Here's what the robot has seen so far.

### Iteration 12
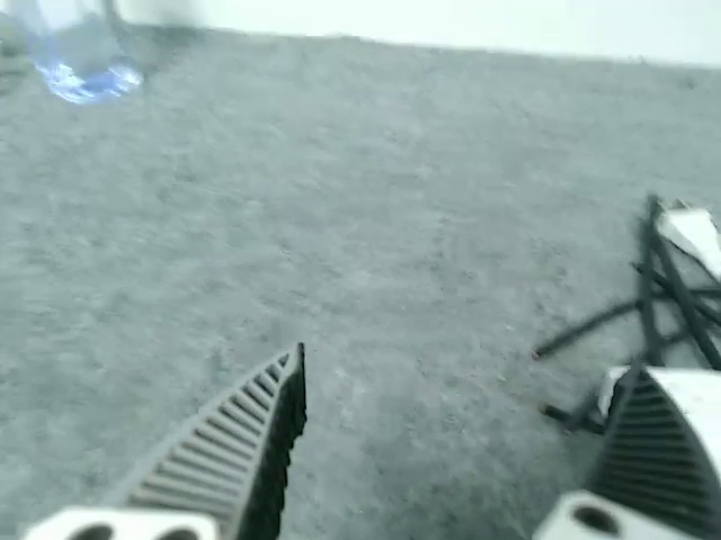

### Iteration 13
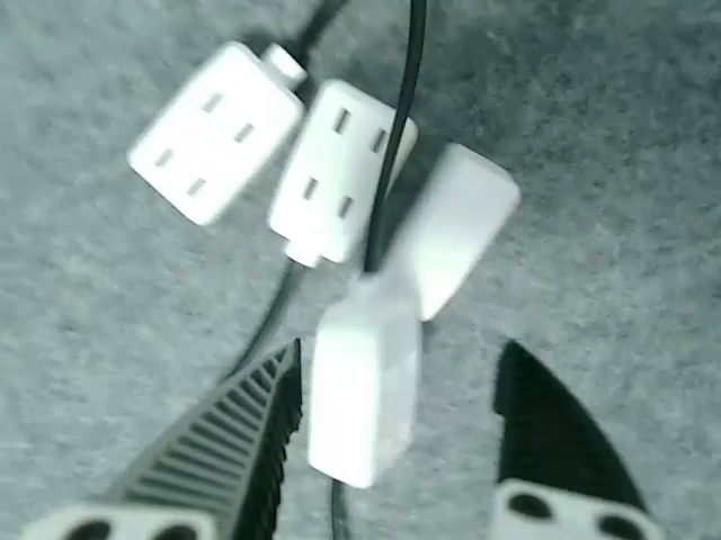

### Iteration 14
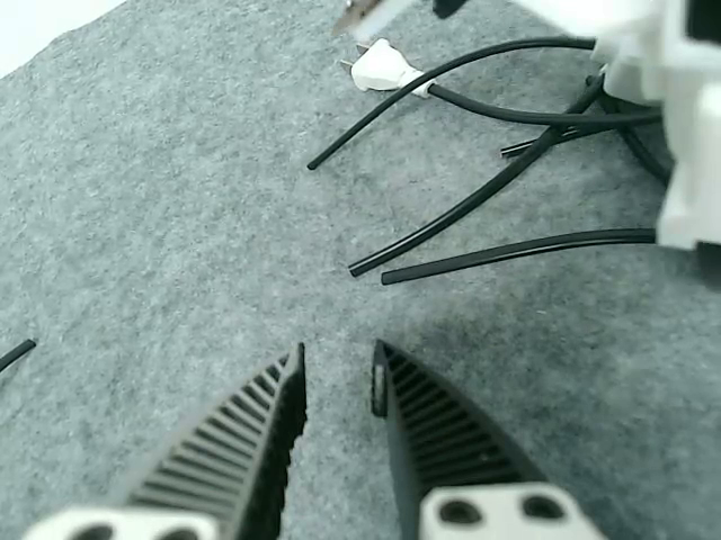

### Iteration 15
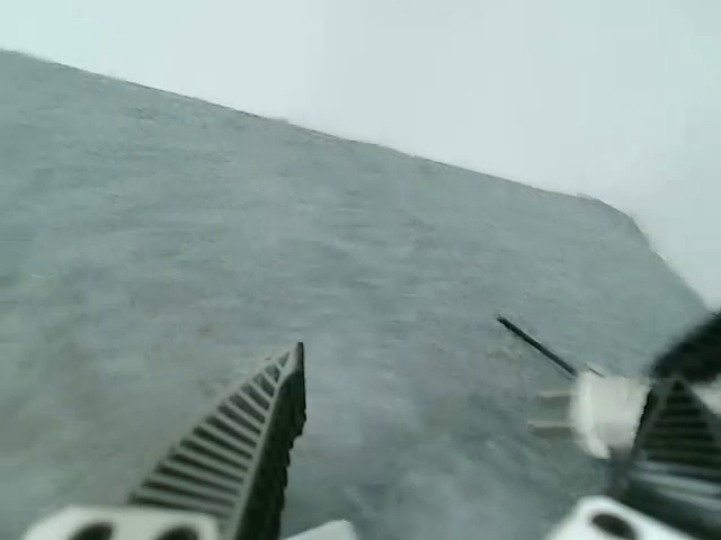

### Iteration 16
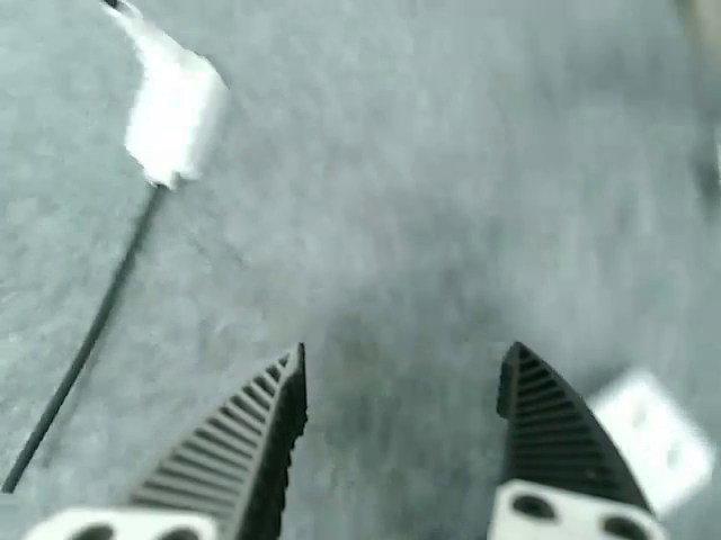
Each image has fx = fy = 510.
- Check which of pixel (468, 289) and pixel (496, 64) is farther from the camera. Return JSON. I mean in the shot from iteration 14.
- {"result": "pixel (496, 64)"}
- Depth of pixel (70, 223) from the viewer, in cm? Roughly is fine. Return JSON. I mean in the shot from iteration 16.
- {"result_cm": 23}

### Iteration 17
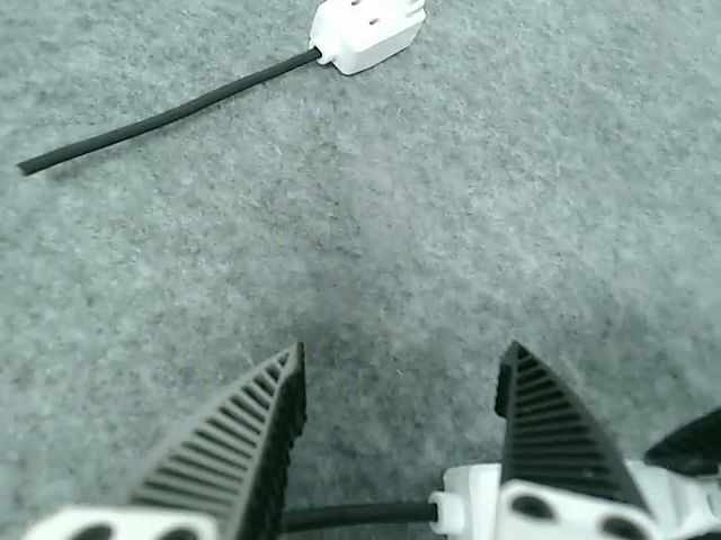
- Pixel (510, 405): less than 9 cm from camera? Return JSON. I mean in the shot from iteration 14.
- {"result": false}
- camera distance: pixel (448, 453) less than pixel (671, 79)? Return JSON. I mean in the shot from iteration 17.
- {"result": true}
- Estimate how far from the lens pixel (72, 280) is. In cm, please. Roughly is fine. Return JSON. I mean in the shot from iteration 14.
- {"result_cm": 22}
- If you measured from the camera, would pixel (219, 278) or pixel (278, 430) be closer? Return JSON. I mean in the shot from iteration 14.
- {"result": "pixel (278, 430)"}
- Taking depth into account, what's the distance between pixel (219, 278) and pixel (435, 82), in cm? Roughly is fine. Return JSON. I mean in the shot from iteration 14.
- {"result_cm": 12}
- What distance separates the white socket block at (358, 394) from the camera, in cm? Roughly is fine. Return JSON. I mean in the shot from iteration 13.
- {"result_cm": 14}
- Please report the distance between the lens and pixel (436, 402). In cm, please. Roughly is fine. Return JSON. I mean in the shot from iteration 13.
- {"result_cm": 20}
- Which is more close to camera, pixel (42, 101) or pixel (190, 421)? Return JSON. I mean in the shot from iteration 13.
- {"result": "pixel (190, 421)"}
